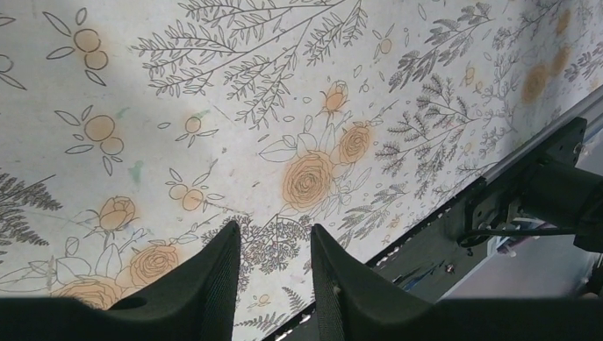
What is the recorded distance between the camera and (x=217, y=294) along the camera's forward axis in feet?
0.294

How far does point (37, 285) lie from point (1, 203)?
0.046 metres

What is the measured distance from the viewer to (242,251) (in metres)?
0.236

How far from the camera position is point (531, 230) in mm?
394

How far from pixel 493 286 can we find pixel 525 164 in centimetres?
18.4

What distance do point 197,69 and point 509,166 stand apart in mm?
345

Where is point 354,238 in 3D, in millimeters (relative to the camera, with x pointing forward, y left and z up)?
(297, -41, -54)

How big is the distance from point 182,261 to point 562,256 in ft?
2.091

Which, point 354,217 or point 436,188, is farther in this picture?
point 436,188

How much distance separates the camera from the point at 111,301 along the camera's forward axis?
19.6cm

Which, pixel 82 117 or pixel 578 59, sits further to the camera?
pixel 578 59

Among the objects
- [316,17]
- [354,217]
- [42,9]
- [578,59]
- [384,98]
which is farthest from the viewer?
[578,59]

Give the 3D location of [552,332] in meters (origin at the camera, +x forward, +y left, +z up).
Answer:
(0.033, -0.022, -0.014)

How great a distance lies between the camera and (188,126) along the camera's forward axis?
18.6 cm

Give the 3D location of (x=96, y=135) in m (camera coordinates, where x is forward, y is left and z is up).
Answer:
(0.163, 0.091, 0.016)

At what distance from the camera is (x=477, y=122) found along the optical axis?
0.335 meters

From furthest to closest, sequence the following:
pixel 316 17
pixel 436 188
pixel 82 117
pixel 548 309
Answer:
1. pixel 436 188
2. pixel 316 17
3. pixel 82 117
4. pixel 548 309

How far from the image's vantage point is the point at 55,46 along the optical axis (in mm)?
143

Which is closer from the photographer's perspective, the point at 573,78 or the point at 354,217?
the point at 354,217

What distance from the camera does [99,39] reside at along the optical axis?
15.1cm

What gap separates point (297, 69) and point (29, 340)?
0.195m

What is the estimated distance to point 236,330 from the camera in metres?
0.260

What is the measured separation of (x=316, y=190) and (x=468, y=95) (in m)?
0.157
